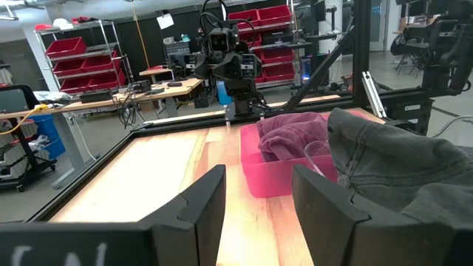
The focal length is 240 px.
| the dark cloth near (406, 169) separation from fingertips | 22.2 cm |
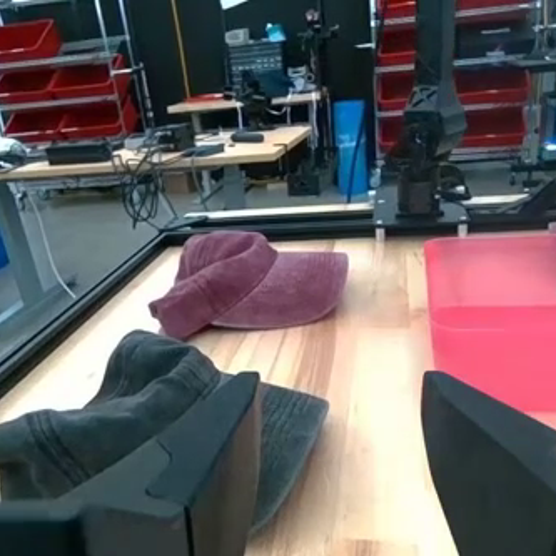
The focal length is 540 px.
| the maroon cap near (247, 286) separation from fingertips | 42.6 cm |
